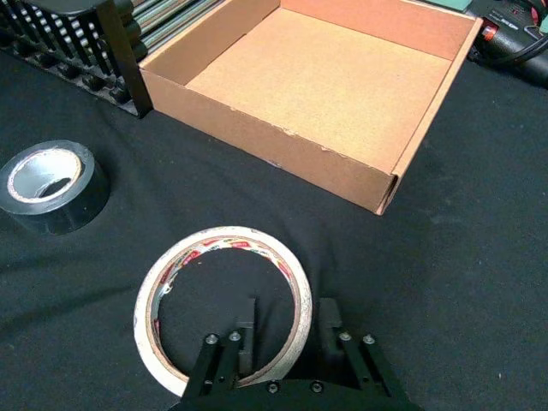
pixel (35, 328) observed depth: 179 mm.
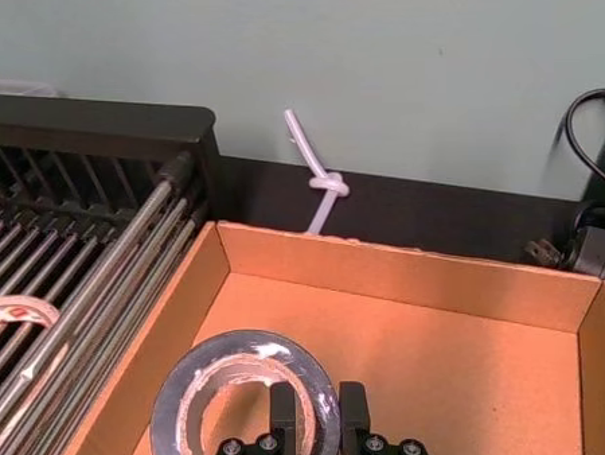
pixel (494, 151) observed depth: 340 mm.
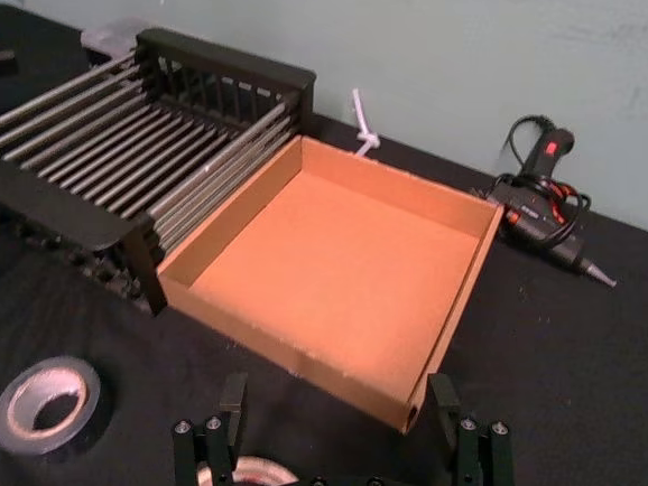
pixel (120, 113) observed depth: 480 mm.
